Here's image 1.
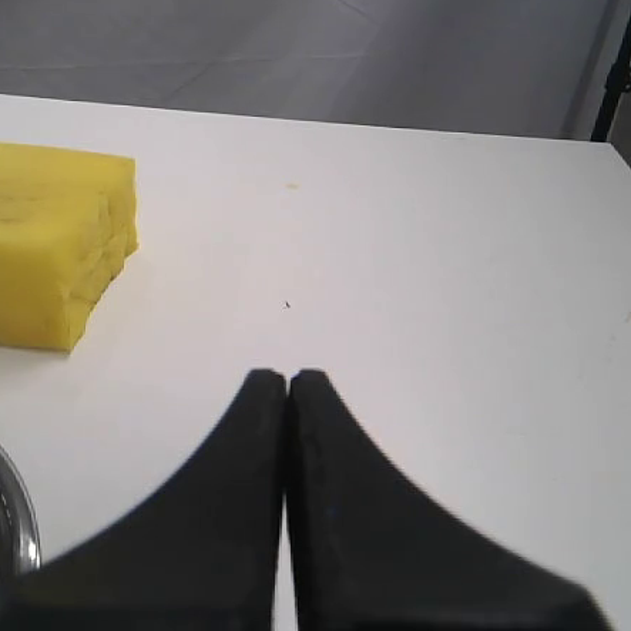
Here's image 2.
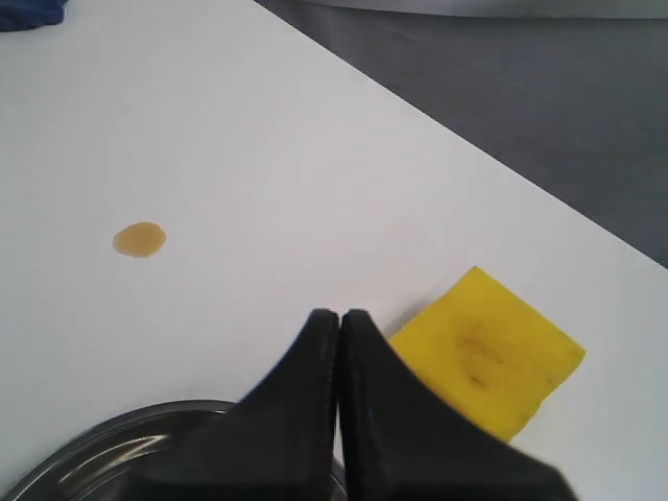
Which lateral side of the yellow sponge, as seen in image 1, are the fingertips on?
Right

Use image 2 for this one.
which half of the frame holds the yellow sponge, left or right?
Right

